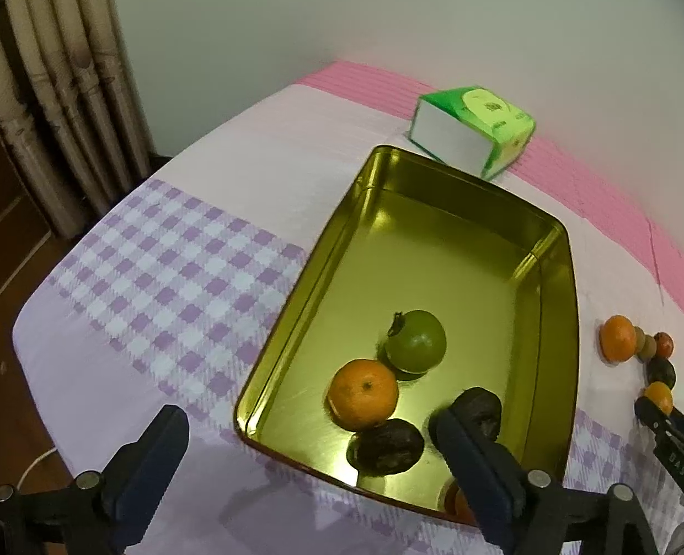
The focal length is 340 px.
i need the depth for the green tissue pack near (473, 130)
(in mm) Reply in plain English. Somewhere near 291 mm.
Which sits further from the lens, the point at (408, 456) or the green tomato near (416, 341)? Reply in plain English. The green tomato near (416, 341).
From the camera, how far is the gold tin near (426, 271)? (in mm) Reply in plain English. Close to 252 mm.
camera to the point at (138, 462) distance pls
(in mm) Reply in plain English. 65 mm.
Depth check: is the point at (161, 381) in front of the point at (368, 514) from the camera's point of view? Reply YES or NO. NO
